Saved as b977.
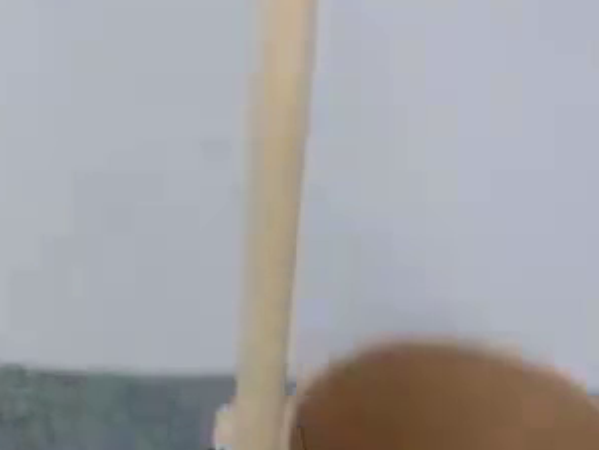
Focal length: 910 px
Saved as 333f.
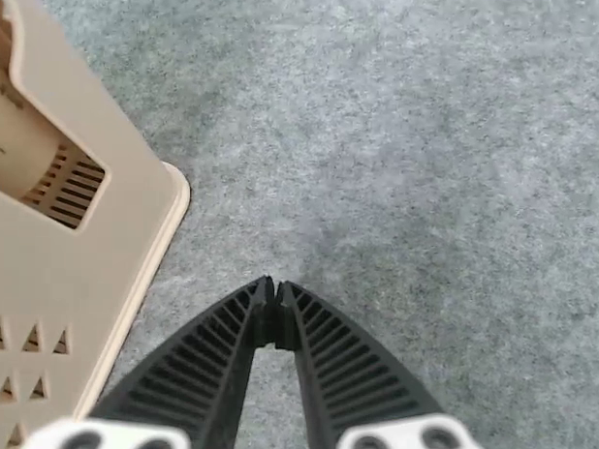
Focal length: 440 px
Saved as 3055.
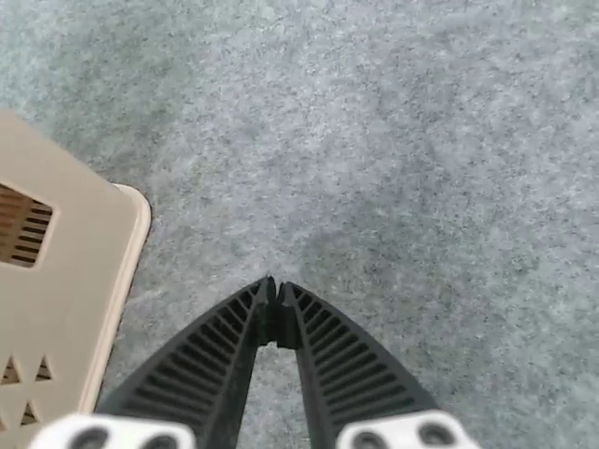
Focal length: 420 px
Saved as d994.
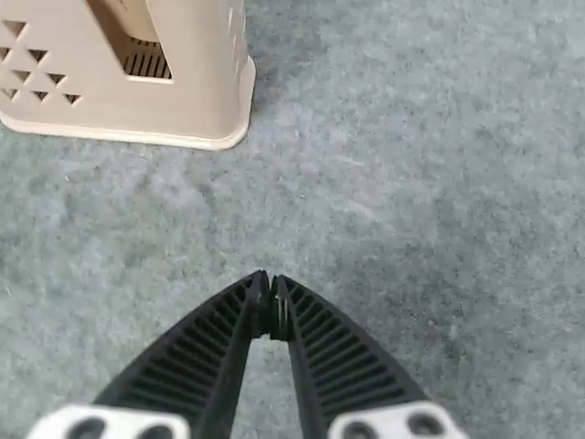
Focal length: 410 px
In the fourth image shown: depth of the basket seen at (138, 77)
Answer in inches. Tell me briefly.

Looks like 7.8in.

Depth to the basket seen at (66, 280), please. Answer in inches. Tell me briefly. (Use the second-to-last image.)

6.3in, roughly.

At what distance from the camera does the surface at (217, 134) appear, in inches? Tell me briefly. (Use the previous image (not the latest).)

About 8.4in from the camera.

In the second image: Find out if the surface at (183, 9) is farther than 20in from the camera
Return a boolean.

False

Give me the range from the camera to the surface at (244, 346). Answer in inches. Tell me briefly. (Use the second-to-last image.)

That's 4.2in.

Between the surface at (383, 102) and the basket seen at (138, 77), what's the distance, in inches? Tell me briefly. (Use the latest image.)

Looks like 5.5in.

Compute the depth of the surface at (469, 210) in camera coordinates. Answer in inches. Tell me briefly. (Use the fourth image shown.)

Looks like 9.1in.

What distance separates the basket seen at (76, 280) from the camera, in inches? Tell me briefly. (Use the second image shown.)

Looks like 5.8in.

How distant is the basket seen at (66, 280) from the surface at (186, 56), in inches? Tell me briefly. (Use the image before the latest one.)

About 5.3in, straight-line.

